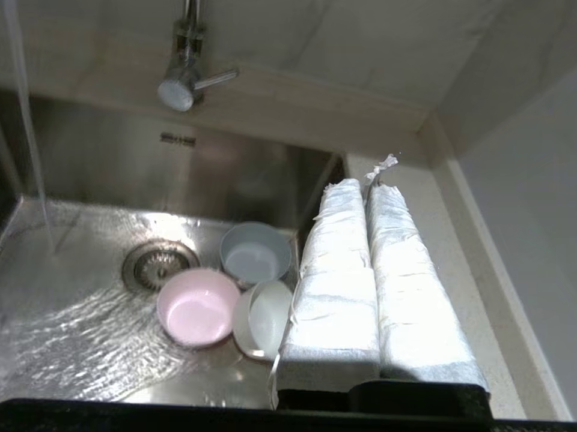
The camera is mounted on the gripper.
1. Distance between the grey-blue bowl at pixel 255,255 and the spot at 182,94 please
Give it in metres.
0.316
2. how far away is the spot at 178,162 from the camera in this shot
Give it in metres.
0.630
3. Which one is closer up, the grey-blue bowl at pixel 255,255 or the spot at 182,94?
spot at 182,94
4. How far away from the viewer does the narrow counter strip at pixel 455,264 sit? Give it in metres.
0.527
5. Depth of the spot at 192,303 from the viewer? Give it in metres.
0.632
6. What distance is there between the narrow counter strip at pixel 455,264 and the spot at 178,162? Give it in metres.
0.448
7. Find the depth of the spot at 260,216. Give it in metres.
0.728
